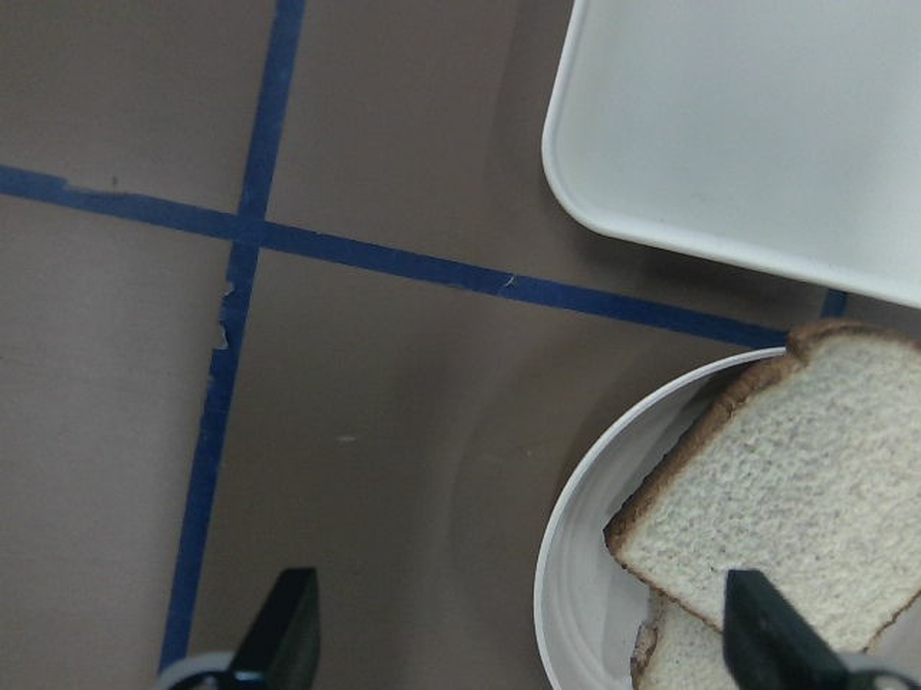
Scanning the camera image from right to left, does the bread seen at column 792, row 482 show up later than the gripper? Answer: No.
Going by the picture, should the plate seen at column 724, row 130 be shifted right or left to make it more off-centre? Answer: Right.
Would a small move of the gripper to the camera's right take it farther from the bread seen at column 792, row 482? Answer: No.
